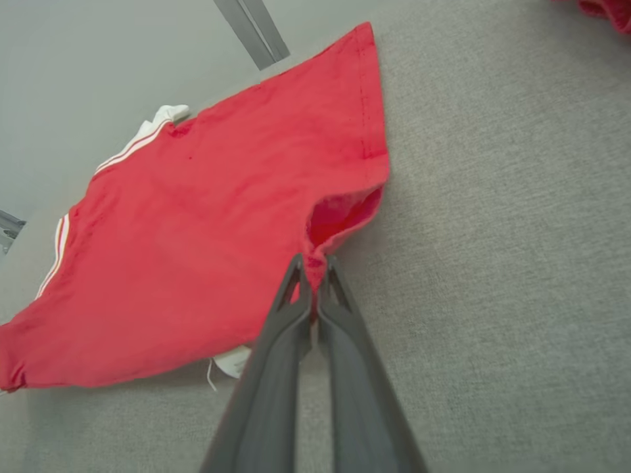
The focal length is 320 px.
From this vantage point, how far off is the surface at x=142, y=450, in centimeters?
21.9 cm
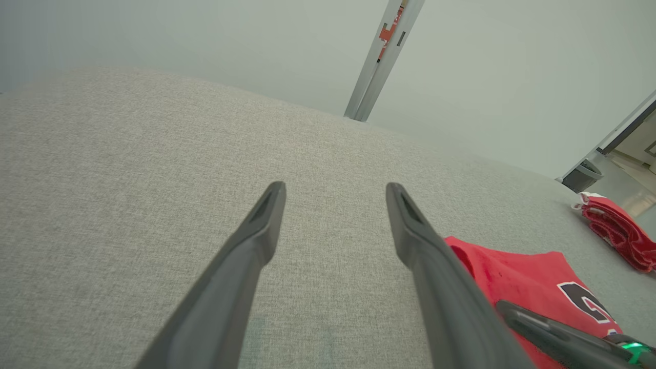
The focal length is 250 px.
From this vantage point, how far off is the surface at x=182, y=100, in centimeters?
32.0 cm
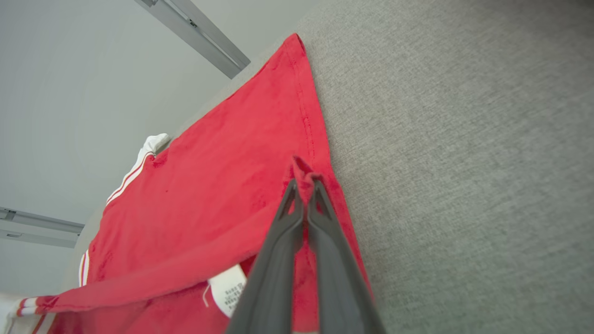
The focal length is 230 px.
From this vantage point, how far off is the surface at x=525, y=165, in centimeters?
9.6 cm
